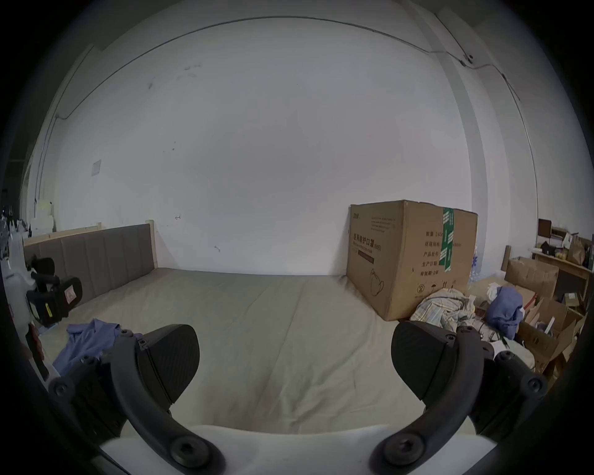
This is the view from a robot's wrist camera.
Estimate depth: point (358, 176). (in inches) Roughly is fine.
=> 45 in.
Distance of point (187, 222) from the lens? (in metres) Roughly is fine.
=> 1.14 m.
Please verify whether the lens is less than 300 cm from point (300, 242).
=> Yep.
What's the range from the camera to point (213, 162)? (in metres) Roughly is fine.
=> 1.09 m.
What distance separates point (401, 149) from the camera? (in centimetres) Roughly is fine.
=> 111 cm.
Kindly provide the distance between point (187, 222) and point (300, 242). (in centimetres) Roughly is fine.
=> 85 cm.
